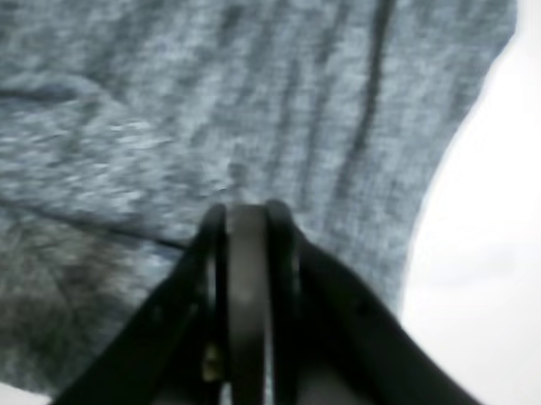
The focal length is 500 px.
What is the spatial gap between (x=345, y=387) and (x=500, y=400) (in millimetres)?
157

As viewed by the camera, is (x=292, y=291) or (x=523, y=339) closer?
(x=292, y=291)

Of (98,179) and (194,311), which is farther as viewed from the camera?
(98,179)

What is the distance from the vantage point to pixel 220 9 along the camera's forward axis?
0.603ft

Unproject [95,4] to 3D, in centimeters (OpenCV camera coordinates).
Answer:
(-6.1, -6.8, 17.8)

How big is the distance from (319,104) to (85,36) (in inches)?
3.33

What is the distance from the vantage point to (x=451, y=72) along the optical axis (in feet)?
0.616

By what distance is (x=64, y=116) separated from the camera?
170 millimetres

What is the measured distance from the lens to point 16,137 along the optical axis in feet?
0.537

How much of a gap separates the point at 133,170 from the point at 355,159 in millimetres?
78

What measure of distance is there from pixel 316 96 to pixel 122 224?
0.082 metres

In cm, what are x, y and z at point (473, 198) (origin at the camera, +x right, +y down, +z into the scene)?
(7.7, -0.1, 19.2)

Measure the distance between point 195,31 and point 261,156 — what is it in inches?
1.98

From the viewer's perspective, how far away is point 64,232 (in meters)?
0.159

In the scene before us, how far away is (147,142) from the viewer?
0.567ft

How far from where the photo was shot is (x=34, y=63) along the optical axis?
172 mm

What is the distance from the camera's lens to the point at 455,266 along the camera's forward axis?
0.190 meters

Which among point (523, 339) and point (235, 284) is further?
point (523, 339)

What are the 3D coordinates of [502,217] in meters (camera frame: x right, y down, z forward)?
(0.089, 0.006, 0.195)

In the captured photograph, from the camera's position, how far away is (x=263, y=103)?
181mm
